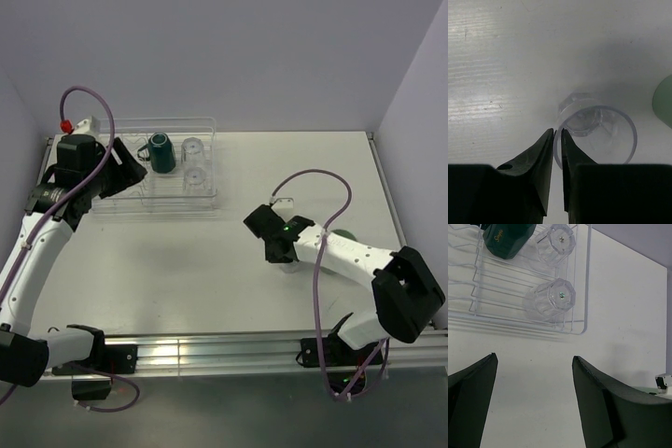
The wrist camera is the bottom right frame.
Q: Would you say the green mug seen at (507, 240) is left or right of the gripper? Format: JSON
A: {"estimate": "left"}
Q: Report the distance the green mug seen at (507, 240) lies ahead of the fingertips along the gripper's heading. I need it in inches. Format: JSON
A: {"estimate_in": 10.6}
